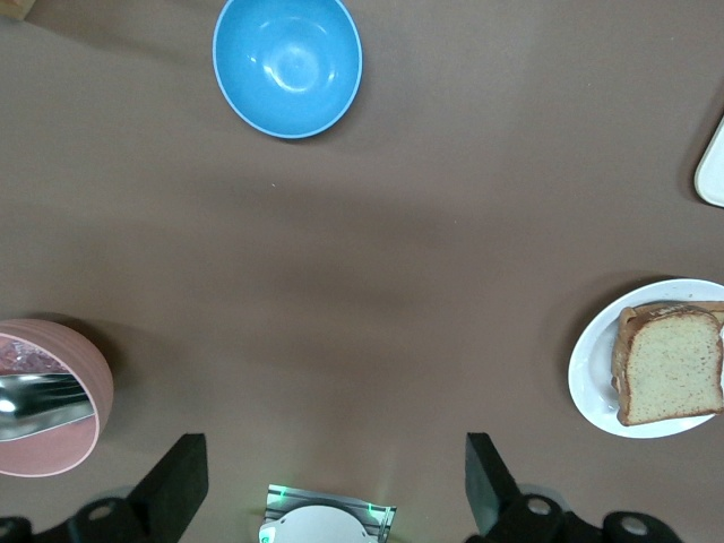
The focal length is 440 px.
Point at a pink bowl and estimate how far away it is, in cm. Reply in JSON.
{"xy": [53, 451], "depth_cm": 54.2}
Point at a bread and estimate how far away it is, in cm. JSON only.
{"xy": [668, 350], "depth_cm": 48.8}
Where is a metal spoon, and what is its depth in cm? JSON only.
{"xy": [39, 402], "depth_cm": 53.4}
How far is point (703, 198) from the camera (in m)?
0.479
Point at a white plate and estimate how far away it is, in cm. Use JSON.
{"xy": [594, 395], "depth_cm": 56.5}
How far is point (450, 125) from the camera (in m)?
0.462
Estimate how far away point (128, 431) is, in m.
0.616
